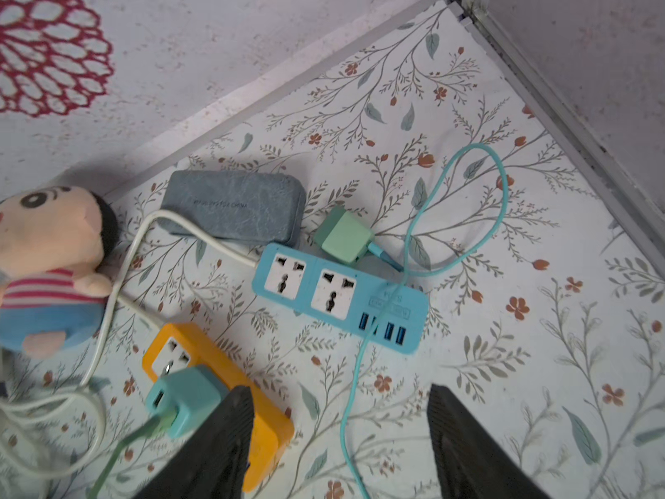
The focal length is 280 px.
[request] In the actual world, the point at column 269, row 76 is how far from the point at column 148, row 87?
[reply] About 14.5 centimeters, straight-line.
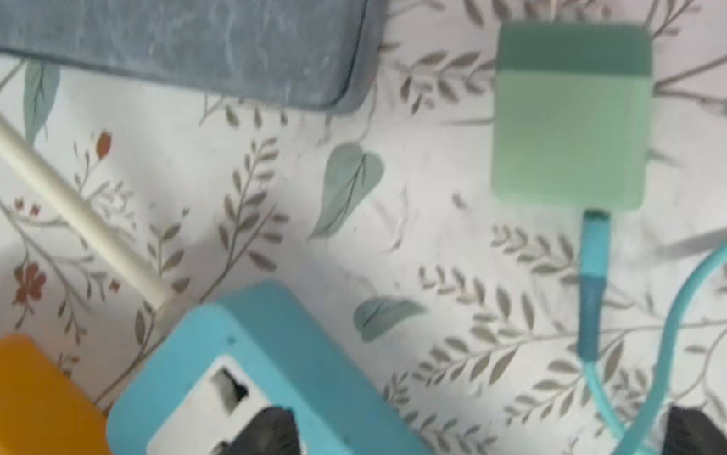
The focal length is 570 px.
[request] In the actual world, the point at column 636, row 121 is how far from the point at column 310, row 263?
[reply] About 11.0 centimeters, straight-line.
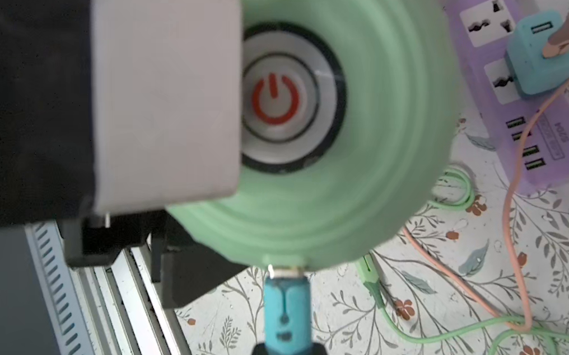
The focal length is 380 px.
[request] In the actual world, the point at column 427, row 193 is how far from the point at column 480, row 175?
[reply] About 26.3 centimeters, straight-line.
